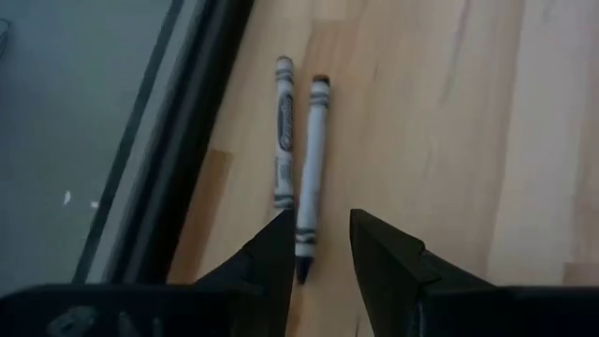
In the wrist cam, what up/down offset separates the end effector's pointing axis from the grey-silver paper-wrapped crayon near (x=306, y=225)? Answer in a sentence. In the wrist view, the vertical jog that puts the tool tip in line with the grey-silver paper-wrapped crayon near (x=306, y=225) is 0.3 in down.
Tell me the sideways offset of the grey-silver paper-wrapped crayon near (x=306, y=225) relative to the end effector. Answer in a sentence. To be in line with the grey-silver paper-wrapped crayon near (x=306, y=225), the fingertips should slide 0.3 in to the left.
